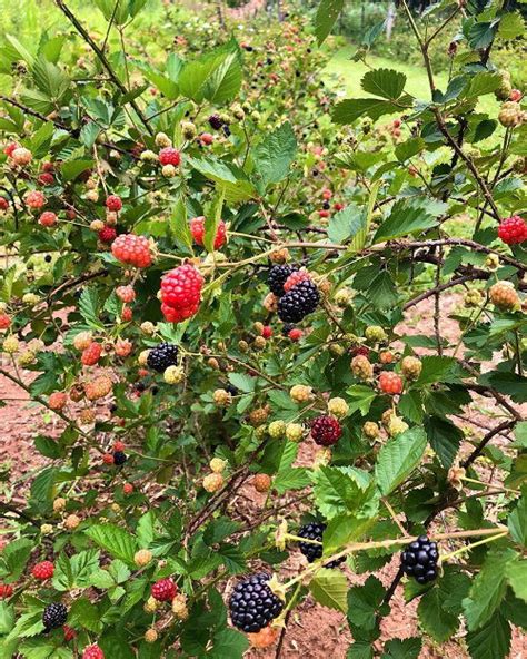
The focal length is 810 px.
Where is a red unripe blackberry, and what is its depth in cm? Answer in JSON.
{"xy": [181, 293], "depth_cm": 35.1}
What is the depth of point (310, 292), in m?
0.39
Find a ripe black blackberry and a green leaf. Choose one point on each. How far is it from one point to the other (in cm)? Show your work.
Ripe black blackberry: pixel (254, 603), depth ≈ 33.5 cm
Green leaf: pixel (487, 588), depth ≈ 29.4 cm
Offset in the image plane ≈ 8.7 cm
Depth offset = 33.5 − 29.4 = 4.1 cm
Total distance = √(offset in the image plane² + depth offset²) = √(8.7² + 4.1²) = 9.6 cm
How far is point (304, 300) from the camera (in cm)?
38.9
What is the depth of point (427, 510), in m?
0.43
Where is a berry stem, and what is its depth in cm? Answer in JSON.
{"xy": [471, 547], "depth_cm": 31.2}
